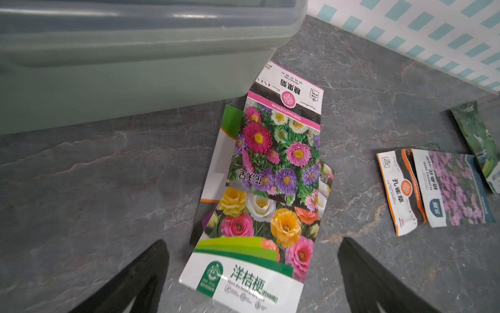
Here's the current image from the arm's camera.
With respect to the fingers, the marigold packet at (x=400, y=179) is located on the right.
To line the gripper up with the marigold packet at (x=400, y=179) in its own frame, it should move 0.224 metres to the right and 0.067 metres down.
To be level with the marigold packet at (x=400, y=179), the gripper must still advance 0.156 metres.
